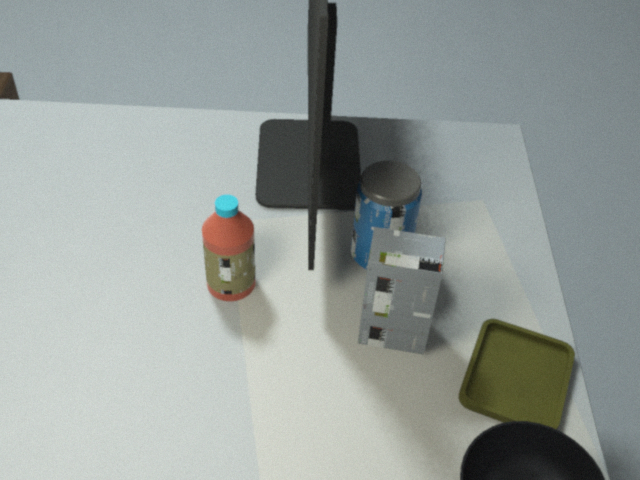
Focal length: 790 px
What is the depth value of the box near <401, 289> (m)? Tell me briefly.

Around 0.960 meters.

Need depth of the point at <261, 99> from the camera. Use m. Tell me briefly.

Looks like 2.615 meters.

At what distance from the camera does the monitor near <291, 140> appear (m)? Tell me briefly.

Roughly 1.333 meters.

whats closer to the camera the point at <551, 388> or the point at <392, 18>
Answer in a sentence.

It looks like the point at <551, 388> is nearer.

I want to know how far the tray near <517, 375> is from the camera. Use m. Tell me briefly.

1.024 meters.

